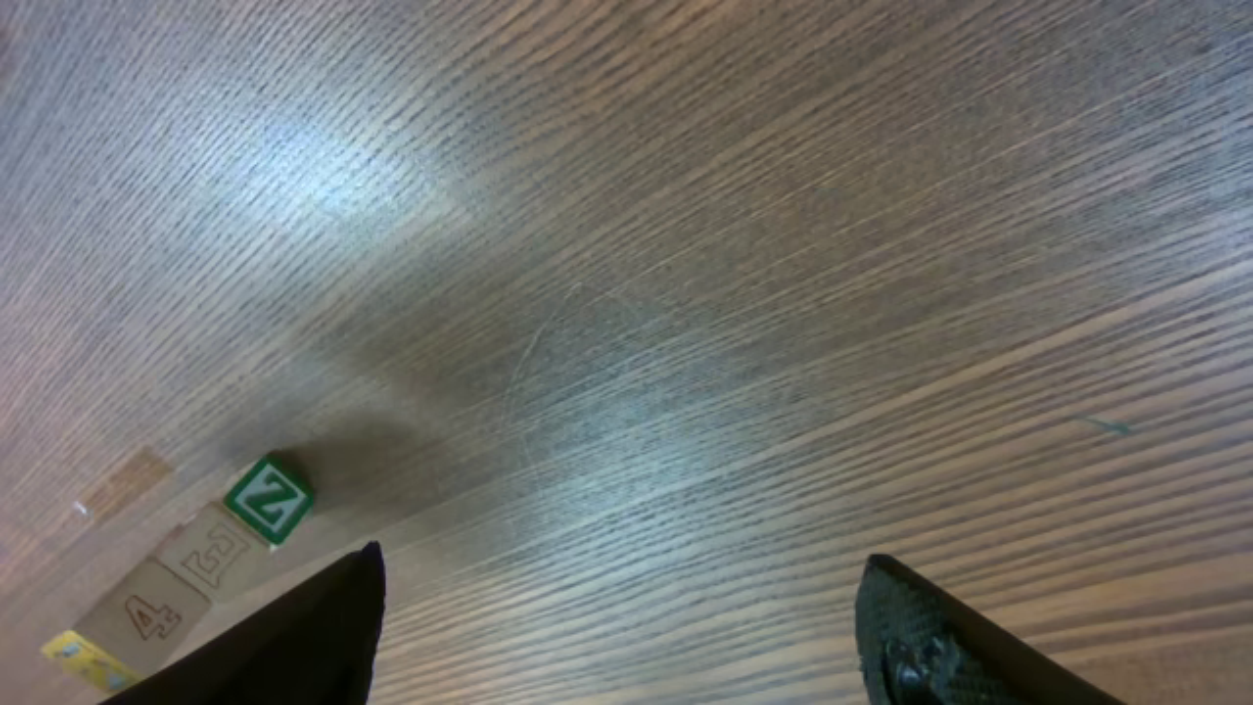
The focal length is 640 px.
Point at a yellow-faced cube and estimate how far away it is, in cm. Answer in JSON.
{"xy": [216, 555], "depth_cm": 24.0}
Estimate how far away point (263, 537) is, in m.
0.258
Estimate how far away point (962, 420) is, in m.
0.196
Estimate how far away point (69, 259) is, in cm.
23.6
